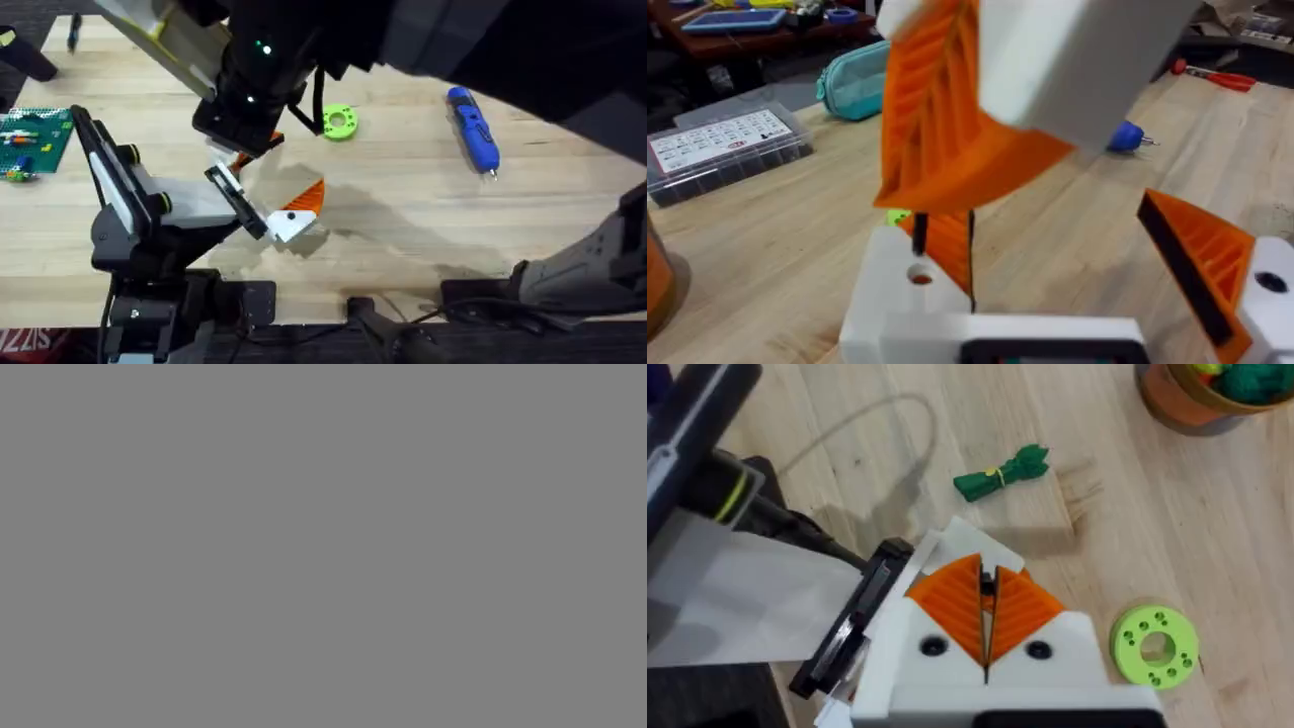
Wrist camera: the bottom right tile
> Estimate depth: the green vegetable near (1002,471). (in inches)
15.2 in.
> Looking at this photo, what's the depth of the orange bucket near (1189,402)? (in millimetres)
The orange bucket near (1189,402) sits about 341 mm away.
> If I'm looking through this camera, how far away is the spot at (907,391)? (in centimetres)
I'd say 40.7 cm.
